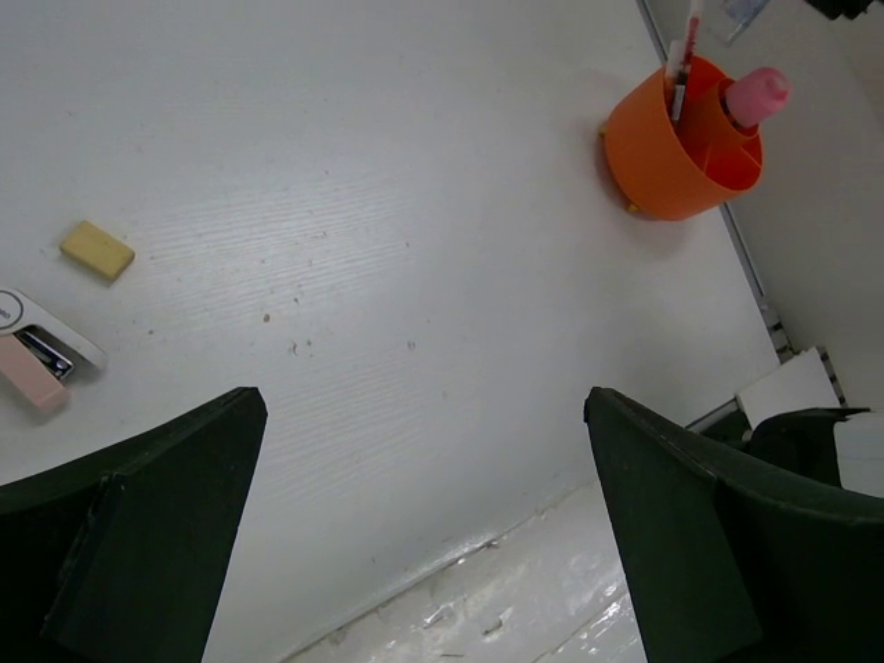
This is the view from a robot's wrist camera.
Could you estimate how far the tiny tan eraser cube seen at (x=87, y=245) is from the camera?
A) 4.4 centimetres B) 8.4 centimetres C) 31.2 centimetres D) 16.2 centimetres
C) 31.2 centimetres

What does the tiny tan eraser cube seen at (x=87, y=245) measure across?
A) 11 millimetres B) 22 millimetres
B) 22 millimetres

